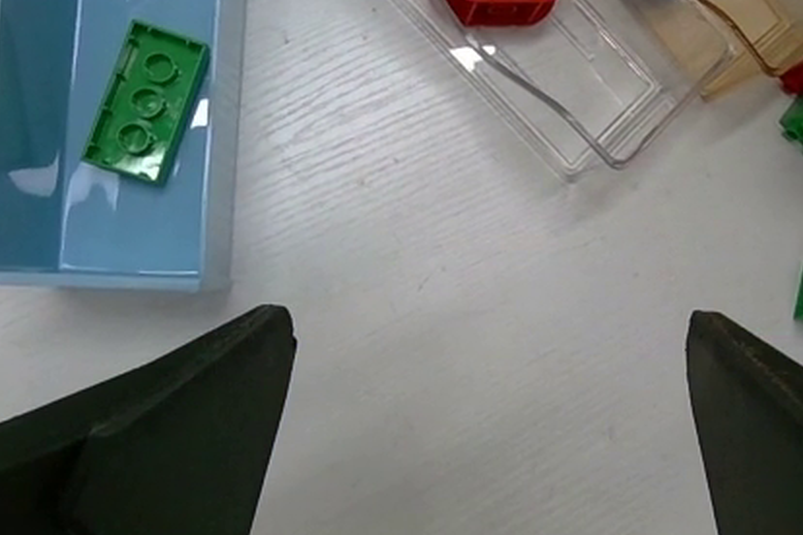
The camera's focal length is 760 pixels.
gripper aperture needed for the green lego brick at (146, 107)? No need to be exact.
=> 3 centimeters
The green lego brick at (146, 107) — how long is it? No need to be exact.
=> 6 centimeters
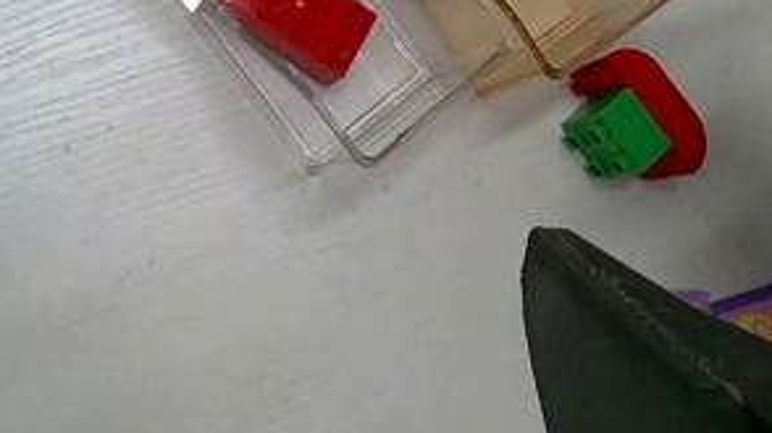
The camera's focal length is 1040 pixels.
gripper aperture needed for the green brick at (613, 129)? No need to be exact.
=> 3 centimeters
